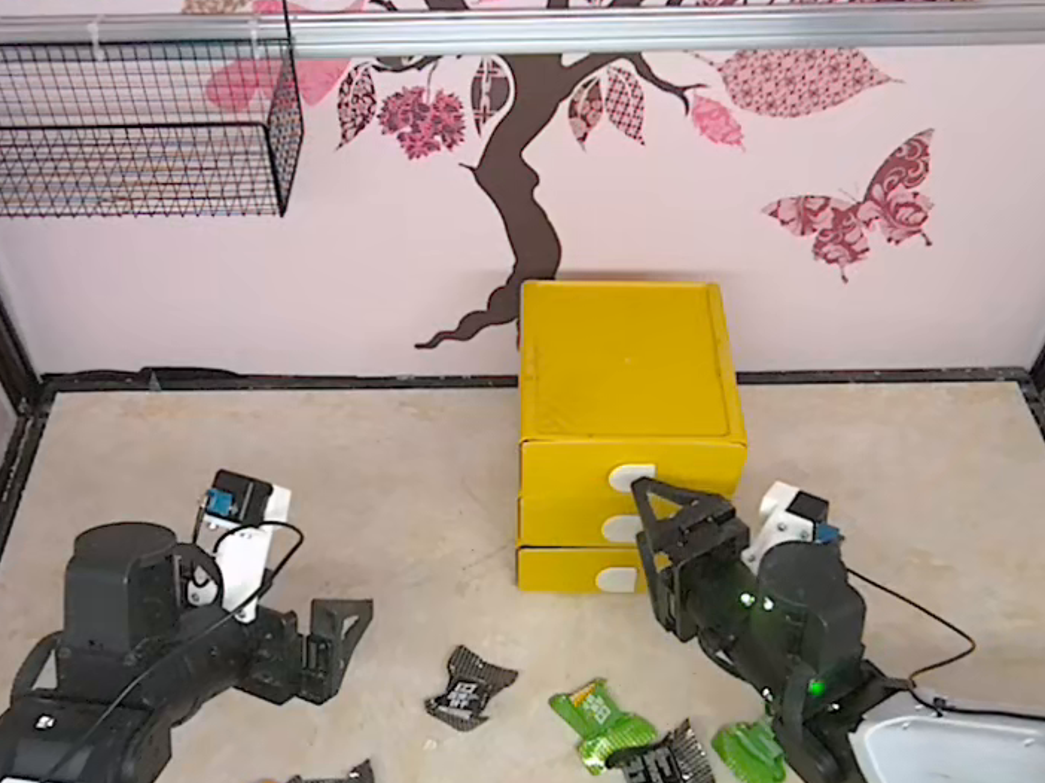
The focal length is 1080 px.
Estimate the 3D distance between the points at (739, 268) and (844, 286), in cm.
12.0
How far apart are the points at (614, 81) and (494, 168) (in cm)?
14.6
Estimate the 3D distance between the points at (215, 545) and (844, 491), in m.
0.725
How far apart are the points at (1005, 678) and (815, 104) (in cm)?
57.6
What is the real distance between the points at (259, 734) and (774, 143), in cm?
75.1
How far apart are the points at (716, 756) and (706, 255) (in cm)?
53.9
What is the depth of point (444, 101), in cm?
104.1
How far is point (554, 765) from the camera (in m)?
0.940
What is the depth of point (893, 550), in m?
1.088
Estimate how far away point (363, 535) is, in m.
1.102
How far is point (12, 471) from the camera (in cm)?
123.1
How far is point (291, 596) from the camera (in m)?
1.061
